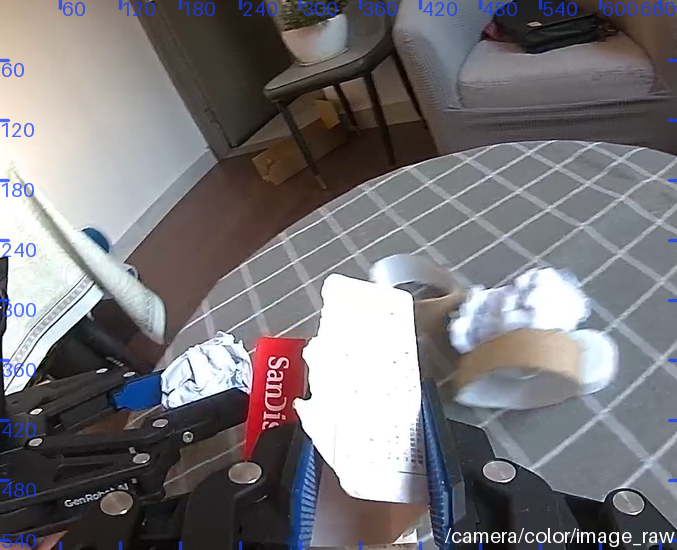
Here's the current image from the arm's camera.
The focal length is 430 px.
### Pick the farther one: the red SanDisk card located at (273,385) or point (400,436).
the red SanDisk card located at (273,385)

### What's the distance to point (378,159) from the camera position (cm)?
~157.3 cm

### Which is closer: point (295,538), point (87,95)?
point (295,538)

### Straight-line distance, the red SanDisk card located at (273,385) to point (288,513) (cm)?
~7.4 cm

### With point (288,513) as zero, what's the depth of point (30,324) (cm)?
~51.7 cm

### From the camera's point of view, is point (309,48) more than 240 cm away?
no

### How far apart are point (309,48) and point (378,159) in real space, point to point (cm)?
~49.3 cm

